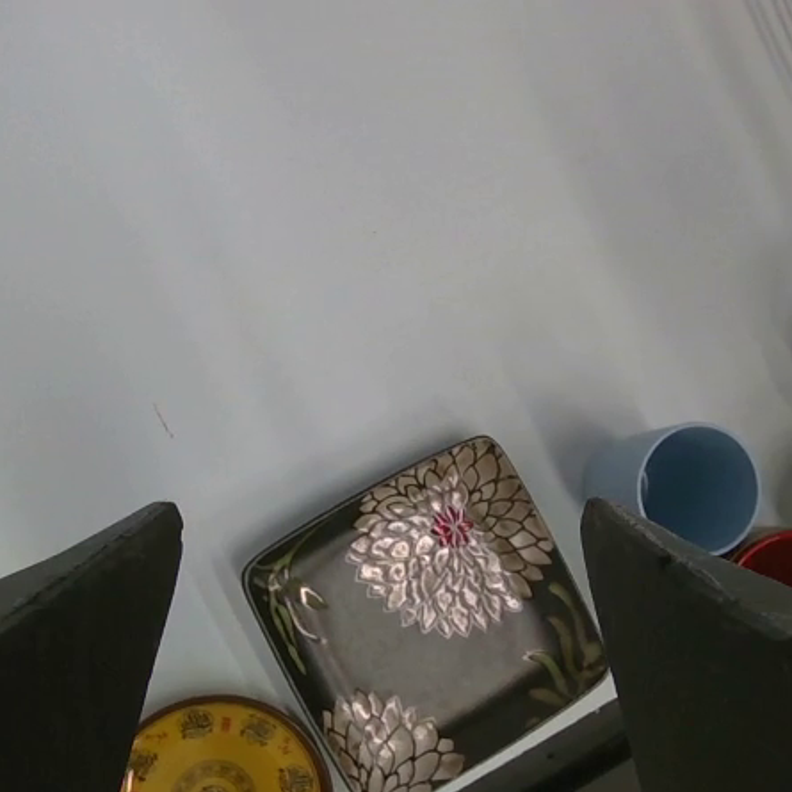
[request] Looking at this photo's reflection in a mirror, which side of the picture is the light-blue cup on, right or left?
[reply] Left.
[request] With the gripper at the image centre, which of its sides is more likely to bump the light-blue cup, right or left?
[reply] Right.
